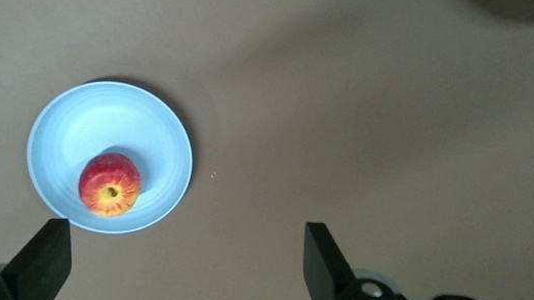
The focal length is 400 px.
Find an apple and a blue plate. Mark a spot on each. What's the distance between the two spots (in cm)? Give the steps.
Apple: at (111, 180), depth ≈ 44.8 cm
Blue plate: at (97, 117), depth ≈ 49.0 cm
Gap in the image plane ≈ 7.5 cm
Depth gap = 49.0 - 44.8 = 4.2 cm
Straight-line distance = sqrt(gap in the image plane^2 + depth gap^2) = sqrt(7.5^2 + 4.2^2) = 8.6 cm
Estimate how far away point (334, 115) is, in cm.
50.9
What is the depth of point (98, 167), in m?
0.45
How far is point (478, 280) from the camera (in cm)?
58.0
